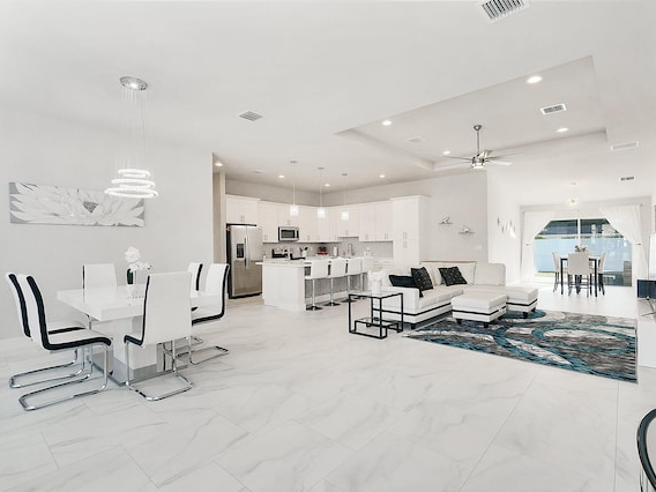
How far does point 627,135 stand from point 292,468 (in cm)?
642

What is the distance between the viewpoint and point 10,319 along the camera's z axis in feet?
14.5

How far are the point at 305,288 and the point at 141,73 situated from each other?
4.87 metres

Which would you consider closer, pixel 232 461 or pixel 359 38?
pixel 232 461

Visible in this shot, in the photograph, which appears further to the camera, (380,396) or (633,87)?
(633,87)

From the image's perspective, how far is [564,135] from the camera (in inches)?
233

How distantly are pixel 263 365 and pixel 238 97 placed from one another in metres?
3.00

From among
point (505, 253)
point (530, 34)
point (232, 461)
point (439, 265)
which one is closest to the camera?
point (232, 461)

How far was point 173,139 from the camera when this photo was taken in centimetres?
552

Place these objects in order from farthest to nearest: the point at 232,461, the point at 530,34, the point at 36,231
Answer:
1. the point at 36,231
2. the point at 530,34
3. the point at 232,461

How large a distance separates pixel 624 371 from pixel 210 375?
3.99 m

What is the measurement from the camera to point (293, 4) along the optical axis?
250 cm

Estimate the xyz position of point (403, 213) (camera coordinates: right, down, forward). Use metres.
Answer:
(1.93, -0.84, 8.91)

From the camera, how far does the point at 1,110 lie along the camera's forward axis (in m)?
4.31

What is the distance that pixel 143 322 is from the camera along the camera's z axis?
9.77 feet

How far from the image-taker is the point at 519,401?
275cm

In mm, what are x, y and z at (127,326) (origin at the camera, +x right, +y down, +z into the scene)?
(-1920, 770, 3448)

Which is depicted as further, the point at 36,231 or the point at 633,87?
the point at 36,231

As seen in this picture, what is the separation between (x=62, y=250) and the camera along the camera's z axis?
4721 millimetres

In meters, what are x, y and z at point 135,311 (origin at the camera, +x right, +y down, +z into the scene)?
(-1.58, 0.54, 2.96)

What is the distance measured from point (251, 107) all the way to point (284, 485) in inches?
156

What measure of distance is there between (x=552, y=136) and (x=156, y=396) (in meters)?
6.86

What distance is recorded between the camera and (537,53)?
3.04 meters
